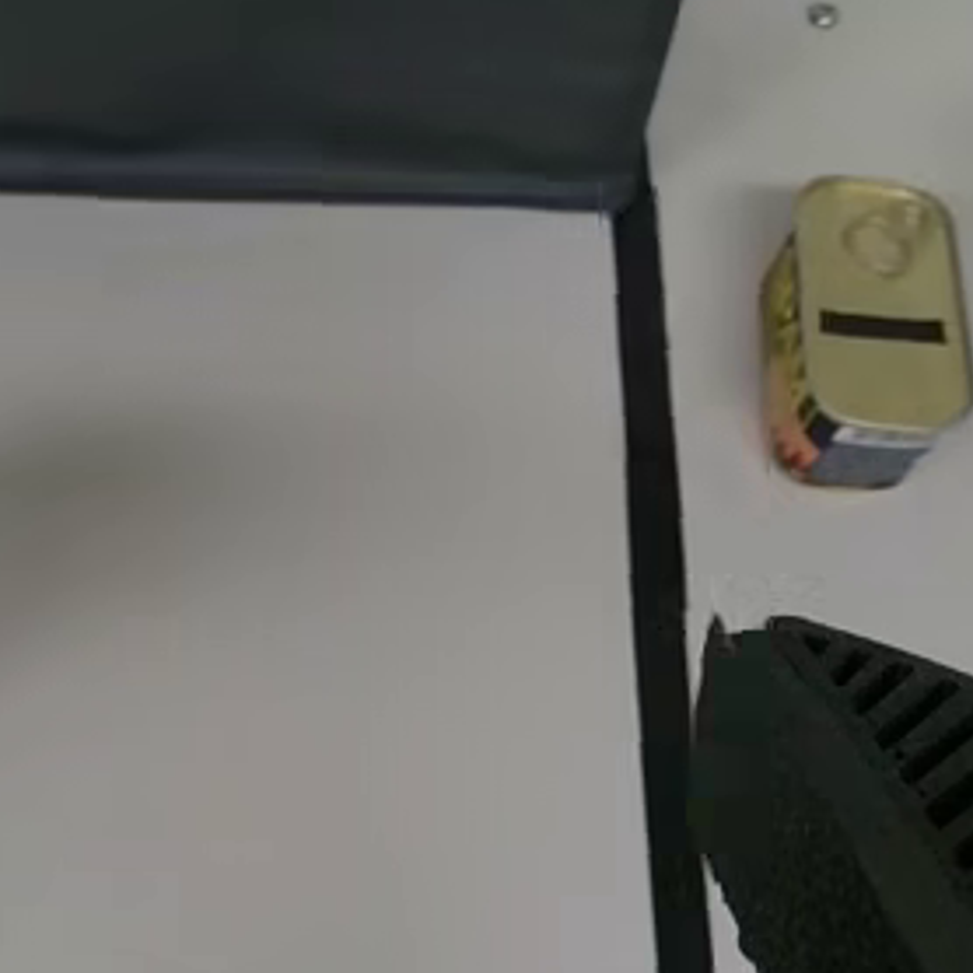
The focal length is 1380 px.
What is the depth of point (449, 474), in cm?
48.6
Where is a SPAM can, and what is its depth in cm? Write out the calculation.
Pixel: (869, 365)
Edge pixels: (869, 180), (869, 488)
Size in the image = 488 - 180 = 308 px
Physical size ~ 10.9 cm
Distance = focal length * physical size / size in the image = 1380 * 10.9 / 308 = 48.8 cm
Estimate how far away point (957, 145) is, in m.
0.552
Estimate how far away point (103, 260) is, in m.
0.521
